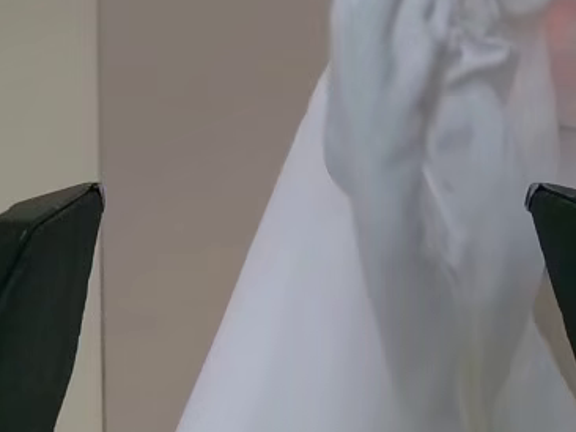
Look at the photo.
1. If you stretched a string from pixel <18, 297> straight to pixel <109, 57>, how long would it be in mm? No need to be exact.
398
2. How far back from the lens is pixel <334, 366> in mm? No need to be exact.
164
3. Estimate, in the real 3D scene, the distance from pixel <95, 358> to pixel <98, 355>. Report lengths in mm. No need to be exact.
2
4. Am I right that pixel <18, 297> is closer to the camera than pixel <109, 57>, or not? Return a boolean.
true
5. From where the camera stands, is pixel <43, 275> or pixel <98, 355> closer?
pixel <43, 275>
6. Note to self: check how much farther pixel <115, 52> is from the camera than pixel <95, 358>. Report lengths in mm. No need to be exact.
126
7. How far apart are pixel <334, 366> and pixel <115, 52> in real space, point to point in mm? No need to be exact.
339
